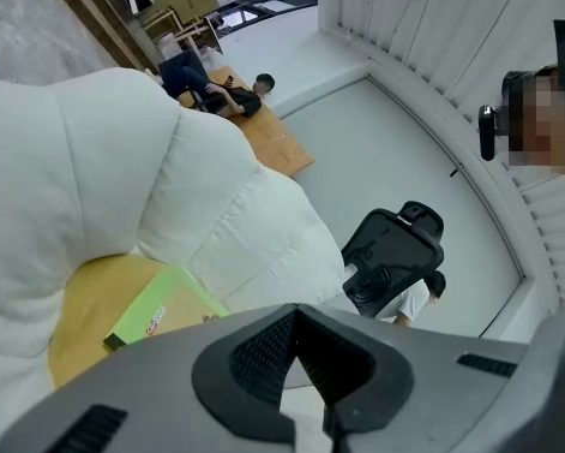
Query: how far away is the surface at column 325, row 236 from the camera in this shot
A) 0.5 m
B) 0.9 m
Result: A)
Query: Distance between the surface at column 385, row 255 and the surface at column 389, row 119 please
A) 1.7 m
B) 2.8 m
Result: A)
Query: distance from the surface at column 325, row 236 to the surface at column 421, row 127?
A) 2.1 m
B) 1.0 m
Result: A)
Query: Could you work out the distance between the surface at column 232, row 112 and the surface at column 132, row 137?
A) 1.6 m
B) 0.8 m
Result: A)
Query: Please tell me the depth of the surface at column 232, row 112 as seen from the camera.
A) 0.8 m
B) 0.4 m
C) 0.2 m
D) 1.4 m
Result: D)
Query: Give the depth of the surface at column 385, row 255 relative to the camera.
A) 1.5 m
B) 0.4 m
C) 0.8 m
Result: C)
